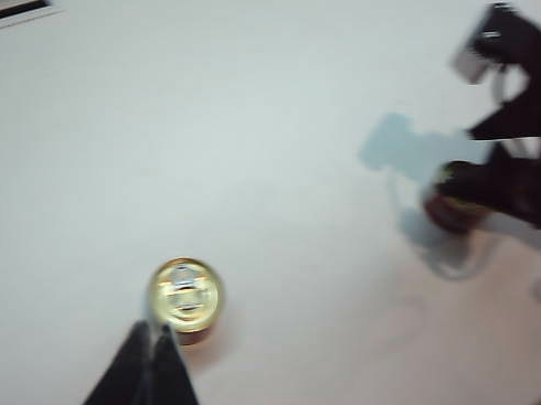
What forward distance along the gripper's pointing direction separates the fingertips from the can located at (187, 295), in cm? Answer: 17.3
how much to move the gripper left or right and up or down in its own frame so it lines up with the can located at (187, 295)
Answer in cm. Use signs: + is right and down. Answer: (-0.3, 16.6)
